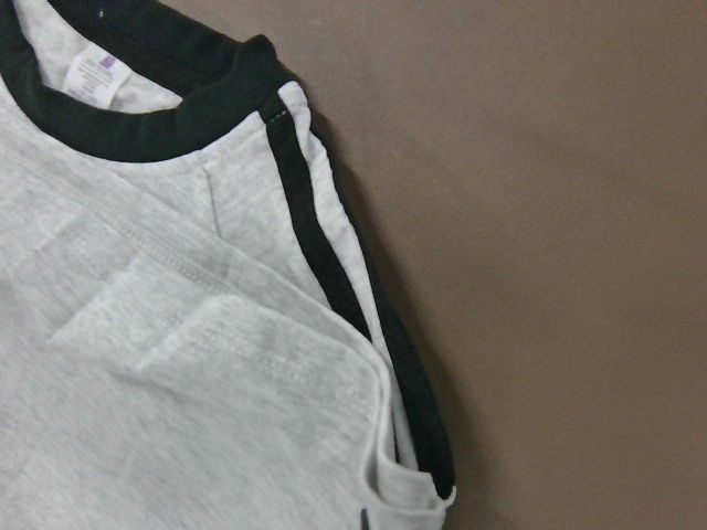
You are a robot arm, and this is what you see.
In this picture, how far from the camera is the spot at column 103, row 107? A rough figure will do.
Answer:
about 216mm
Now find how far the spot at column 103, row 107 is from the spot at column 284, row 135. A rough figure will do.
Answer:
about 85mm
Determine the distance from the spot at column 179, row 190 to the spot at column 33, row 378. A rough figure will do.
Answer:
about 109mm
